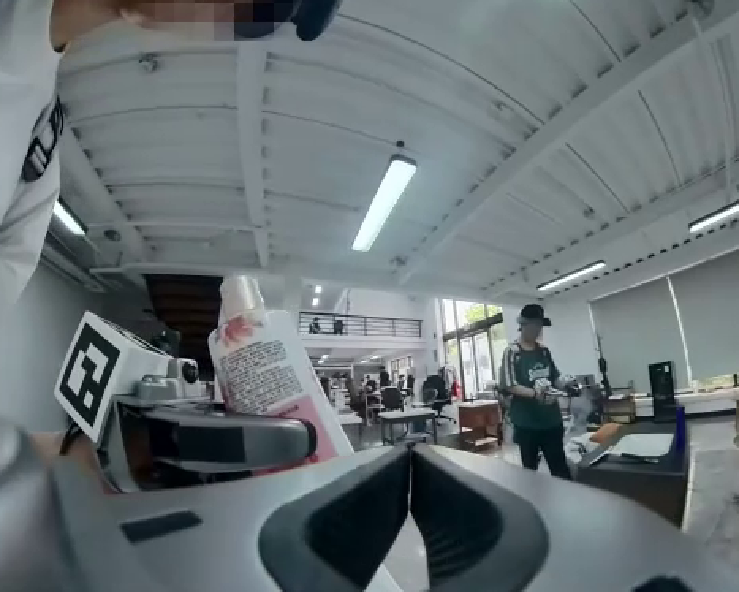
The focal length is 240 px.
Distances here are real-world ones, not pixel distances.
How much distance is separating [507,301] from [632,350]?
109.55 inches

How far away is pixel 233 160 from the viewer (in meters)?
1.901

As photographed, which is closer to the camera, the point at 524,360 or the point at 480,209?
the point at 524,360

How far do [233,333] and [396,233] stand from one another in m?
2.935

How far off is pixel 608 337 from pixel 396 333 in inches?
191.02

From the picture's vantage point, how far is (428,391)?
4.461 m

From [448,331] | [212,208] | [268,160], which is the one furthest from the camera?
[448,331]

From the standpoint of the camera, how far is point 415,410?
3.266 meters

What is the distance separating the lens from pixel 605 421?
2684 mm

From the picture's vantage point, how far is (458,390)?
5088mm

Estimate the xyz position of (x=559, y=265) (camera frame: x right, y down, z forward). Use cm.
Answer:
(287.4, -56.5, 300.0)

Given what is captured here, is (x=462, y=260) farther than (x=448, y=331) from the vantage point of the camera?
No

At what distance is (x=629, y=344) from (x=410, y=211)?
482.5cm

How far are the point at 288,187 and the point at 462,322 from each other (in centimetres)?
457.6

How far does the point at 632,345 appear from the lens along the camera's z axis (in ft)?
9.383

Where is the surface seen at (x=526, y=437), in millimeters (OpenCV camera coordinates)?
(1207, 1099, 1415)

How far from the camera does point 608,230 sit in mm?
2223

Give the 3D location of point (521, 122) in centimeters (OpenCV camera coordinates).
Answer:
(107.1, -136.1, 141.1)

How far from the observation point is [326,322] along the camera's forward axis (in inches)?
240.83

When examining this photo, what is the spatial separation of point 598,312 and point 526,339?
4074 mm

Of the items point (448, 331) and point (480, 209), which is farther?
point (448, 331)

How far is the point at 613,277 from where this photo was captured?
3.328 metres

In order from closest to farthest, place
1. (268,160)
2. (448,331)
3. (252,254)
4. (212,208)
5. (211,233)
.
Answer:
(268,160)
(212,208)
(211,233)
(252,254)
(448,331)
